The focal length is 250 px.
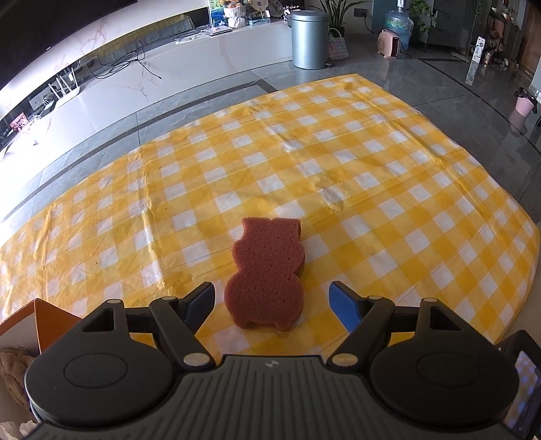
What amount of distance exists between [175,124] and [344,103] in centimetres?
96.4

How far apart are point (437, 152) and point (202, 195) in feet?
1.29

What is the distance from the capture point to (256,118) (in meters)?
0.42

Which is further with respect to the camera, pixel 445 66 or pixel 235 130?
pixel 445 66

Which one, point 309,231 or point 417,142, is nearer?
point 309,231

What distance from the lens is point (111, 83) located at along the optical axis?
1.04 meters

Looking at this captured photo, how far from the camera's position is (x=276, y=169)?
0.35m

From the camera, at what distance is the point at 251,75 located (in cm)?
136.2

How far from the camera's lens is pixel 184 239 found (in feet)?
0.96

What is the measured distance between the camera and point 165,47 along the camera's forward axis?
3.689 feet

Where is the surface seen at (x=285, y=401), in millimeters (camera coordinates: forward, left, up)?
(48, -3, -40)

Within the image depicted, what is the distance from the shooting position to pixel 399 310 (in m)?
0.09

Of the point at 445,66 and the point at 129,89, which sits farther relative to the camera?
the point at 445,66

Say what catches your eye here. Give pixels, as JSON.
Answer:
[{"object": "orange-sided box", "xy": [47, 322]}]

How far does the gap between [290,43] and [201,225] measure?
1.64 meters

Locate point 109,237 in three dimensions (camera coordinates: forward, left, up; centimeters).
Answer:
(30.2, 22.8, -1.7)

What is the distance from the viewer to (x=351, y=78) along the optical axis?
0.50m

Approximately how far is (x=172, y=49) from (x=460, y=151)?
1.45m
